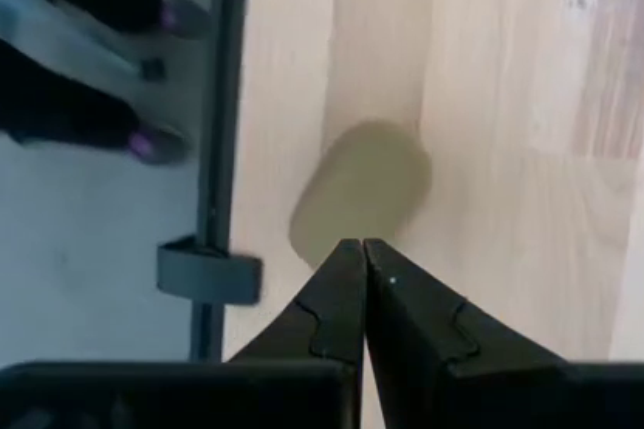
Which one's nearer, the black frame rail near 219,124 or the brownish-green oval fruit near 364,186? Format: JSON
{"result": "brownish-green oval fruit"}
